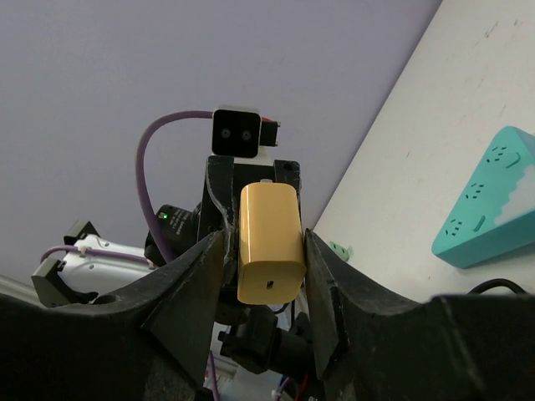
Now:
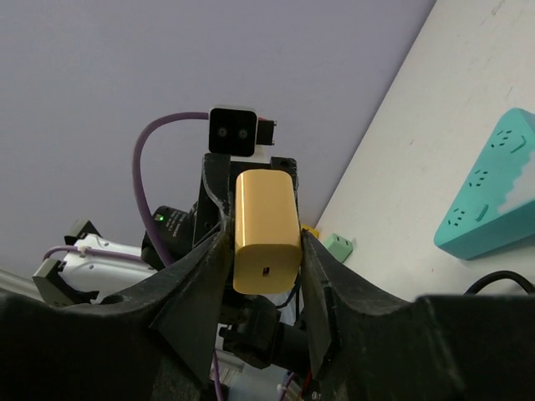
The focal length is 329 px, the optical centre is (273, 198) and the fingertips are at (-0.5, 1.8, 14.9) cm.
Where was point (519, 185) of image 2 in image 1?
[514, 199]
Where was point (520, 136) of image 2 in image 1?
[515, 153]
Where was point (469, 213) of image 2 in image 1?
[466, 224]
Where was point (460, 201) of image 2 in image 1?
[457, 212]
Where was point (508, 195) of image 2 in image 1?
[504, 208]
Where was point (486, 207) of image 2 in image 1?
[482, 218]
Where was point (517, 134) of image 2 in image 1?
[512, 150]
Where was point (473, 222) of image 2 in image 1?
[470, 232]
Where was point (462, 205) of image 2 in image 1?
[459, 216]
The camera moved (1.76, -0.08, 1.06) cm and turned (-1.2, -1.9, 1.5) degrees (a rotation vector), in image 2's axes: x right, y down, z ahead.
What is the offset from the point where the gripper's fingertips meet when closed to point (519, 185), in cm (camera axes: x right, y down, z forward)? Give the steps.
In image 1: (514, 199)
Lens distortion: small
With the camera's turn undone = (514, 199) rotated by (1.2, 1.9, -1.5) degrees = (531, 185)
Parallax in x = 531 - 519 = 12 px
Pixels from centre = 531 - 273 = 258 px
Depth = (focal length * move right - pixels from centre * move ahead) / parallax = (329 * 1.76 - 258 * 1.06) / 12 = (579.04 - 273.48) / 12 = 305.56 / 12 = 25.5 cm
Right of the camera: about 19.3 cm
Down from the camera: about -1.0 cm
From the fingertips = (right, down, depth) - fingertips = (19.3, -1.0, 25.5) - (-0.5, 1.8, 14.9) = (19.8, -2.8, 10.6) cm
Between the fingers? no
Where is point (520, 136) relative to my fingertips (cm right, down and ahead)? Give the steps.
In image 1: (515, 153)
Lens distortion: small, but the point shifts too little to triangulate reliably
Depth by eye: about 27.6 cm
Right of the camera: about 21.0 cm
Down from the camera: about -5.3 cm
From the fingertips = (right, down, depth) - fingertips = (21.0, -5.3, 27.6) - (-0.5, 1.8, 14.9) = (21.5, -7.1, 12.7) cm
Between the fingers? no
